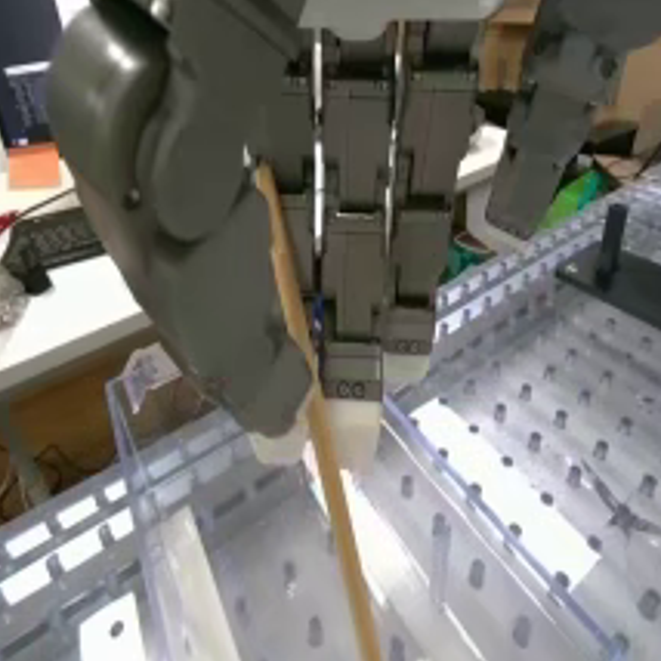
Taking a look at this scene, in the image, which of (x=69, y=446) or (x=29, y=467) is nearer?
(x=29, y=467)

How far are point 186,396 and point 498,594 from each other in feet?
0.57

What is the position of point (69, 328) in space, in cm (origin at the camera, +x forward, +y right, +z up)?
(50.3, -31.0, 0.1)

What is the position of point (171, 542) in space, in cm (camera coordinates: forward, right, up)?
(22.3, -8.4, -8.4)

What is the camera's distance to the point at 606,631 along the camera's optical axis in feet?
0.58

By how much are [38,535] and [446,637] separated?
0.22 m

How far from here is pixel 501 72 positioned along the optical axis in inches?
117.92

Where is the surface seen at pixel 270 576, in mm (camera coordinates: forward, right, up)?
(210, -30, -92)

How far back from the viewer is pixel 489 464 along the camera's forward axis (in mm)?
240

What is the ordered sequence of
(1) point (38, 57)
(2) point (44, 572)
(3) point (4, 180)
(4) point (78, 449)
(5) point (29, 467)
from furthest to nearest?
1. (4) point (78, 449)
2. (5) point (29, 467)
3. (3) point (4, 180)
4. (1) point (38, 57)
5. (2) point (44, 572)

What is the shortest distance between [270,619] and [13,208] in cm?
89.2

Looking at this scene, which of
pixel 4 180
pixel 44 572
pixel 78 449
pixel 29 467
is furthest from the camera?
pixel 78 449

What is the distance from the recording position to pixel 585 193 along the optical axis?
6.024ft

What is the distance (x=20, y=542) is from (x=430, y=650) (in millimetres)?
219

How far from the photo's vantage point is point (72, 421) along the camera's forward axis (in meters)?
1.56

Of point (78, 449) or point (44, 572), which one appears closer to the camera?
point (44, 572)

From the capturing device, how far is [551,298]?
0.35 m

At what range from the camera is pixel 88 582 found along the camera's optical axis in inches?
8.47

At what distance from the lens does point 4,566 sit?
22.3 centimetres

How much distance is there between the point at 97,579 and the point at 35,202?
31.88 inches

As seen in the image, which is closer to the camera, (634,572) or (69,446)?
(634,572)

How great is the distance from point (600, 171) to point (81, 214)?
6.475 feet

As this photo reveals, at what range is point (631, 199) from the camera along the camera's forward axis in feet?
1.56
